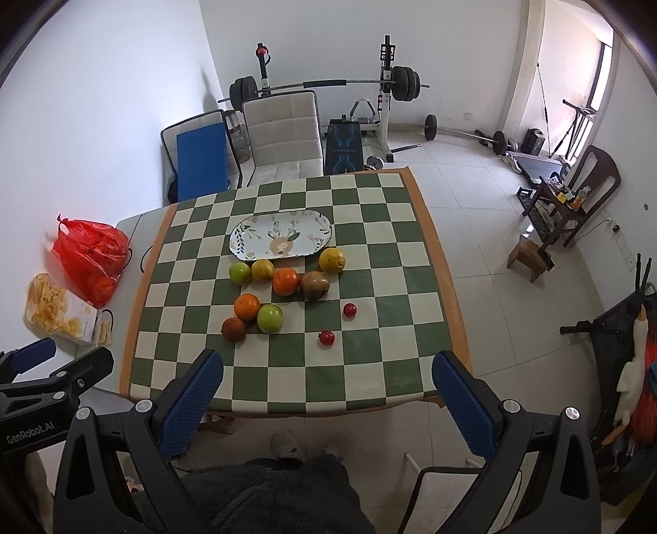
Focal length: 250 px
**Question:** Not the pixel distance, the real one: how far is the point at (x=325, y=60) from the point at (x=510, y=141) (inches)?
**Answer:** around 84.1 inches

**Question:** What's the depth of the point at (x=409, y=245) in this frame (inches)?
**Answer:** around 24.7 inches

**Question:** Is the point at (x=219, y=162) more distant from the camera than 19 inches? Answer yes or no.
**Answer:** yes

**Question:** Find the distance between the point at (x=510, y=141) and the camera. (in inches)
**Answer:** around 77.3 inches

